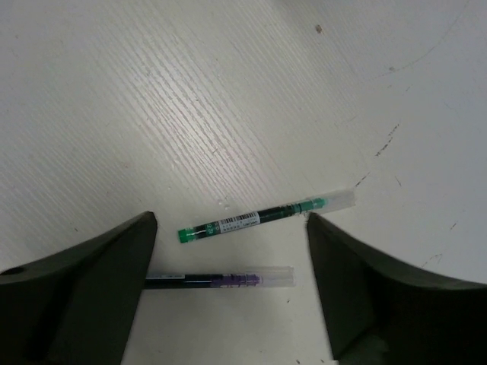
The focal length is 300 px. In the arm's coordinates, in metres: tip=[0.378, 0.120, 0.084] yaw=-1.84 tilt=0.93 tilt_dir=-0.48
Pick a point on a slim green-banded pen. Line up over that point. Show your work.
Slim green-banded pen: at (342, 199)
Spot straight below the gripper: (209, 210)
Error right in the image ≈ 0.109 m
Error up in the image ≈ 0.008 m
Image right, in the arm's axes = (cos(yaw), sin(yaw)) = (cos(-1.84), sin(-1.84)) = (-0.266, -0.964)
Image up, in the arm's axes = (-sin(yaw), cos(yaw)) = (0.964, -0.266)
Move = error right * image right + error up * image up = 0.109 * (-0.266, -0.964) + 0.008 * (0.964, -0.266) = (-0.021, -0.107) m
Target = tip + move = (0.378, 0.120) + (-0.021, -0.107) = (0.357, 0.013) m
Distance to move = sqrt((-0.021)^2 + (-0.107)^2) = 0.109 m
Lined up before moving (within 0.02 m)? 0.109 >= 0.02, so no
